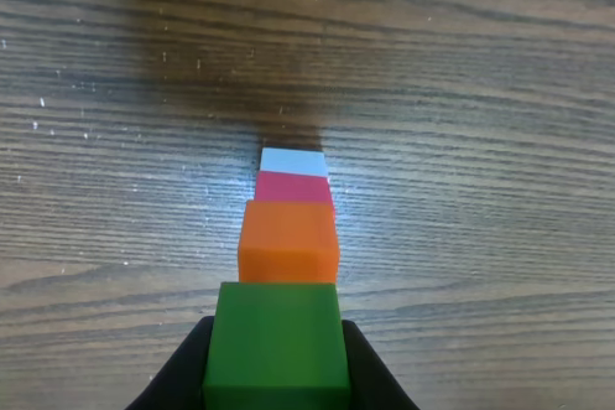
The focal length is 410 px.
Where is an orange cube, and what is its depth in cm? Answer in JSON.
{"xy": [288, 249], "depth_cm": 10.3}
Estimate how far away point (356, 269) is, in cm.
19.9
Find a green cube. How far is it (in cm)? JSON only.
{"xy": [277, 382], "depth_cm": 7.2}
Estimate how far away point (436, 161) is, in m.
0.17
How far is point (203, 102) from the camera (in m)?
0.16
